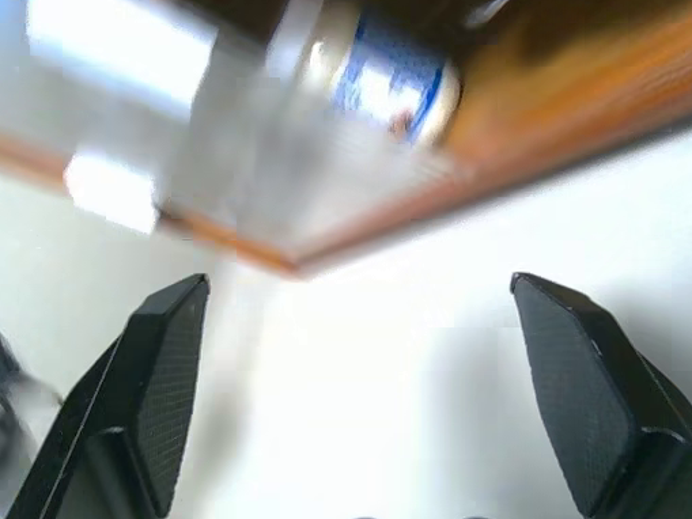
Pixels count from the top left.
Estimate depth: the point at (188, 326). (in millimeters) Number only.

92

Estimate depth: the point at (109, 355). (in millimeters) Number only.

77

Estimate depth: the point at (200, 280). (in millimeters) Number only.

104

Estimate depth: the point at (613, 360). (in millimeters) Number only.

77

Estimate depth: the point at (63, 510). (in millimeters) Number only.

60

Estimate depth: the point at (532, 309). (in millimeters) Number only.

105

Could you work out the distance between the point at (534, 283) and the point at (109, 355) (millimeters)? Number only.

77

